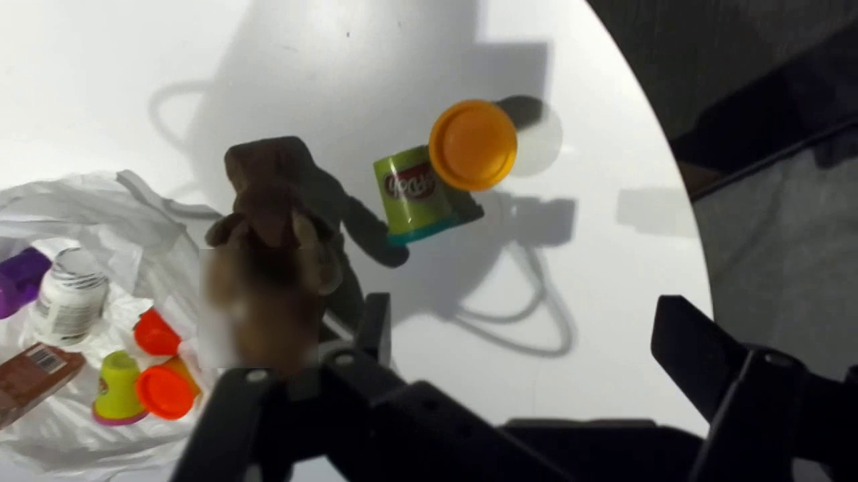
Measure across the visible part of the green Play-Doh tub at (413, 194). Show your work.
Physical size: about 5.6 cm
Edges: (398, 154), (424, 237)
Size in the image = sqrt((424 - 398)^2 + (237 - 154)^2) = 87 px
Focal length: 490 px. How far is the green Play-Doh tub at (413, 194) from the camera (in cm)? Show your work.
Distance = focal length * physical size / size in the image = 490 * 5.6 / 87 = 31.5 cm
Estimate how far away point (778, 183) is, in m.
0.651
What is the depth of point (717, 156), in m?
1.045
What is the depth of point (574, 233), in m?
0.344
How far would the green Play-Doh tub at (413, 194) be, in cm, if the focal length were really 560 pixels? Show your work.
Distance = focal length * physical size / size in the image = 560 * 5.6 / 87 = 36.0 cm
